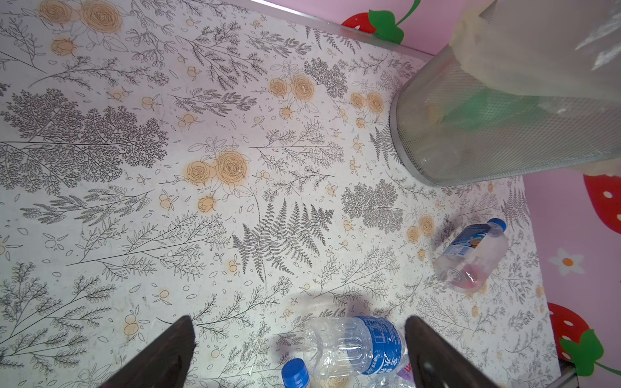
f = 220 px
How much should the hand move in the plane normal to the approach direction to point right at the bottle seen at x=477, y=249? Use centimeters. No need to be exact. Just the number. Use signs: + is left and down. -30, 15
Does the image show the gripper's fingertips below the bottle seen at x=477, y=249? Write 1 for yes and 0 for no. 1
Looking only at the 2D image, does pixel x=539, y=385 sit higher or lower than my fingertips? lower
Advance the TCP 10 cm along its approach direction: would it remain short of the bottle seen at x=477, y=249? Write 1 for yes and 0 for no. 1
